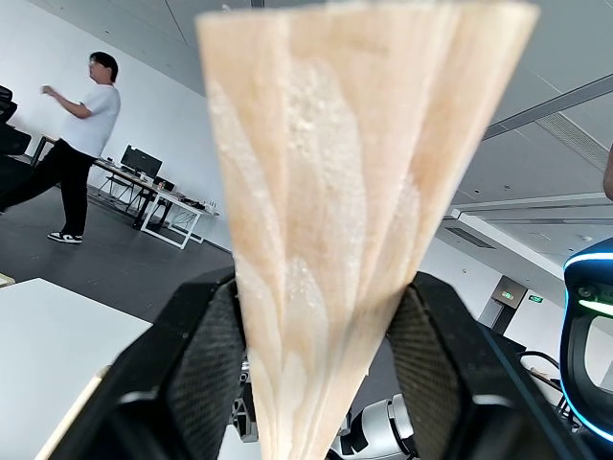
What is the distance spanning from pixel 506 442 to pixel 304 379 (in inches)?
2.05

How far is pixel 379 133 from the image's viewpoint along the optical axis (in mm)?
53

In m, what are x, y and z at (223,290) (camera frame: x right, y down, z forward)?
(-0.021, 0.009, 0.069)

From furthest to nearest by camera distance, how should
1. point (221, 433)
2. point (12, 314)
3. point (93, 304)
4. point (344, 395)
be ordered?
point (93, 304), point (12, 314), point (344, 395), point (221, 433)

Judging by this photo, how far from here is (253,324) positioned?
0.08 meters

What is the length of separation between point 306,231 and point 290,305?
0.02m

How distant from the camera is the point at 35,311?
0.58 m

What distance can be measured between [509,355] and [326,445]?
9.5 centimetres

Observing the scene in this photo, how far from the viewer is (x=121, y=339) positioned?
625 millimetres

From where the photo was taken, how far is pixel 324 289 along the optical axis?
2.63 inches

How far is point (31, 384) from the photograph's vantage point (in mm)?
427

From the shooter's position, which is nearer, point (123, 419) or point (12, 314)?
point (123, 419)

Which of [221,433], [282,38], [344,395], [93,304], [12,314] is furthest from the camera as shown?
[93,304]

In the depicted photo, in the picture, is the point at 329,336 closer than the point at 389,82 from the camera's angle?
No

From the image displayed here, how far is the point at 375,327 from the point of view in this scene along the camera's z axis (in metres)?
0.08

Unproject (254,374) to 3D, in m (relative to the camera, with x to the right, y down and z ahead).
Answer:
(-0.019, 0.039, 0.092)

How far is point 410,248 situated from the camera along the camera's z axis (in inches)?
2.56

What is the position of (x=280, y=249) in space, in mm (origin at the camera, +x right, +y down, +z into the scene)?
(-7, 0, 63)

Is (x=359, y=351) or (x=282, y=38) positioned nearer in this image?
(x=282, y=38)

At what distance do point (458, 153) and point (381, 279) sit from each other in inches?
1.20

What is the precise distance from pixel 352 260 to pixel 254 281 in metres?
0.02

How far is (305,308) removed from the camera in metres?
0.07

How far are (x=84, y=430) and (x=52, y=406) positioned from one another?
0.54 metres
